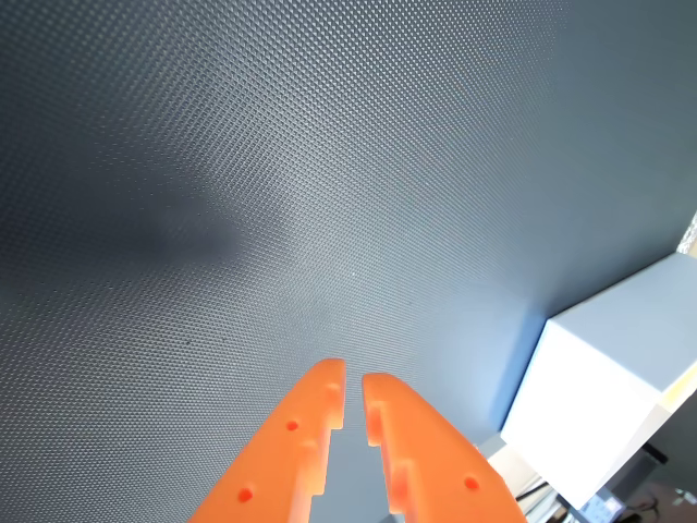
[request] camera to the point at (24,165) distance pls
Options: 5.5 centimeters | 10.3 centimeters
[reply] 10.3 centimeters
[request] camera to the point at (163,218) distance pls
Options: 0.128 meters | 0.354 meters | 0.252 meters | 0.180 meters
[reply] 0.128 meters
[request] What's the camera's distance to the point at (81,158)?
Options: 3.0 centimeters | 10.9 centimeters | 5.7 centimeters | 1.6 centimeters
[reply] 10.9 centimeters
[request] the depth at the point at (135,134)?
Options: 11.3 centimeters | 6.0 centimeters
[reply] 11.3 centimeters
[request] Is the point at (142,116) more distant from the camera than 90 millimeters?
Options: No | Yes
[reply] Yes
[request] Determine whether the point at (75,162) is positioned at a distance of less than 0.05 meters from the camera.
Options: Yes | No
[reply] No
